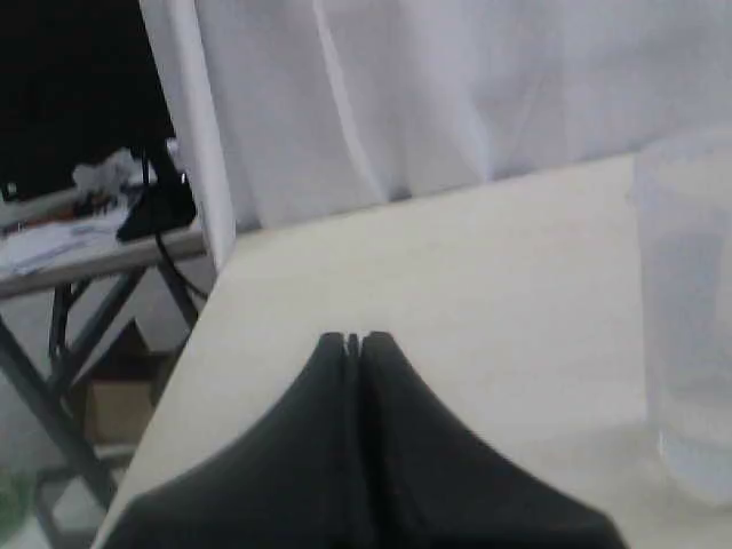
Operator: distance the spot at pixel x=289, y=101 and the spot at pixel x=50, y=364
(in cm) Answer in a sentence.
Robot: The distance separating the spot at pixel x=289, y=101 and the spot at pixel x=50, y=364 is roughly 75.8 cm.
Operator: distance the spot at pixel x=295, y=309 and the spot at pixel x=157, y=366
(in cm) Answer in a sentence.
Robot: The distance separating the spot at pixel x=295, y=309 and the spot at pixel x=157, y=366 is roughly 109.1 cm.
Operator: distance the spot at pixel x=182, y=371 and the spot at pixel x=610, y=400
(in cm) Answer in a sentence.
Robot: The distance separating the spot at pixel x=182, y=371 and the spot at pixel x=610, y=400 is roughly 34.7 cm.
